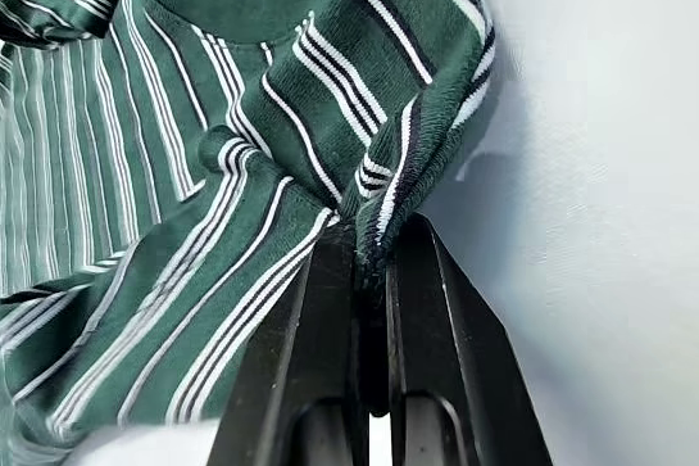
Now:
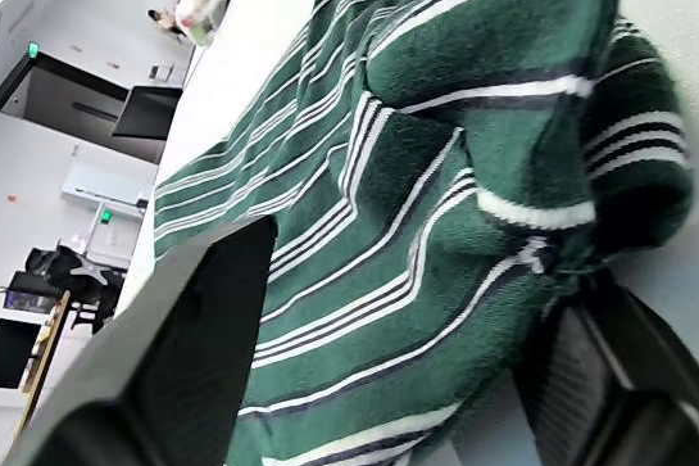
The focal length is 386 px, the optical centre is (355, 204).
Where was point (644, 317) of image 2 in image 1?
on the gripper
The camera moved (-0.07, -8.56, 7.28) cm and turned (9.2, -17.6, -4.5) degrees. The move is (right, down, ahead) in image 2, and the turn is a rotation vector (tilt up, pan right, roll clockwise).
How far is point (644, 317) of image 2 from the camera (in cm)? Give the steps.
Same point in image 1: it moves with the camera, so can't triangulate
Depth ≈ 6.3 cm
